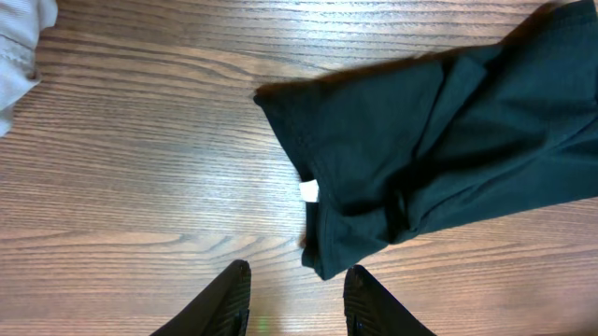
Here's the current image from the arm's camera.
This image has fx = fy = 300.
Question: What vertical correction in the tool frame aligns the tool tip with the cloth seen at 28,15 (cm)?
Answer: up 7.4 cm

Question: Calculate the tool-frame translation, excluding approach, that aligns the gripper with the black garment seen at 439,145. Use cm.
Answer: right 11.9 cm; down 2.3 cm

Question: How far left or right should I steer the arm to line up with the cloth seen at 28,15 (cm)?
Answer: left 11.1 cm

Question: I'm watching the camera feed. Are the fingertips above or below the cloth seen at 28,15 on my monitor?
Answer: below

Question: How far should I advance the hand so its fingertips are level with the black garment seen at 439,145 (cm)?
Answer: about 17.0 cm

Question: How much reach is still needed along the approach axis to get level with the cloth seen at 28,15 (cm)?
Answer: about 6.8 cm

